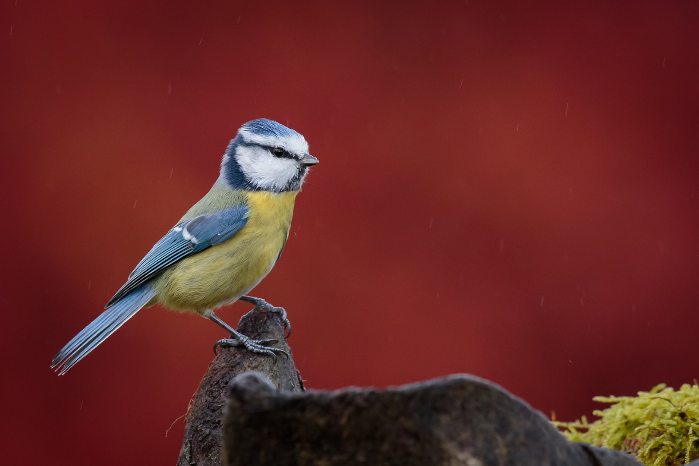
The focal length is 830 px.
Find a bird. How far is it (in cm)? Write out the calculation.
Pixel: (217, 244)
Opposite edges: (61, 374), (306, 143)
Span in pixels = √((306 − 61)² + (374 − 143)²) = 337 px
True span ≈ 11.0 cm
Depth = focal length × true span ÷ span in pixels = 830 × 11.0 ÷ 337 = 27.1 cm
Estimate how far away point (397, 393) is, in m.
0.150
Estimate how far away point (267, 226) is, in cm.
27.3
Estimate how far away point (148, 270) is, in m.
0.268
